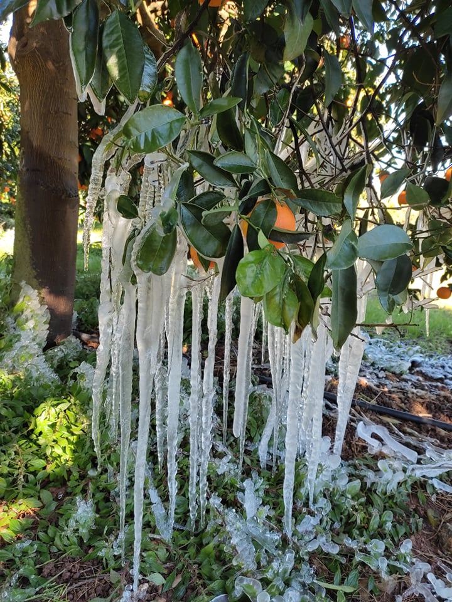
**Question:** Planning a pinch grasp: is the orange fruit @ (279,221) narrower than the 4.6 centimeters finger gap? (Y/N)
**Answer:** N.

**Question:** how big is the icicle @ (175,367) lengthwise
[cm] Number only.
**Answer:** 45.1

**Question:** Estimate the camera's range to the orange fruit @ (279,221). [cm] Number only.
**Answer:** 60.7

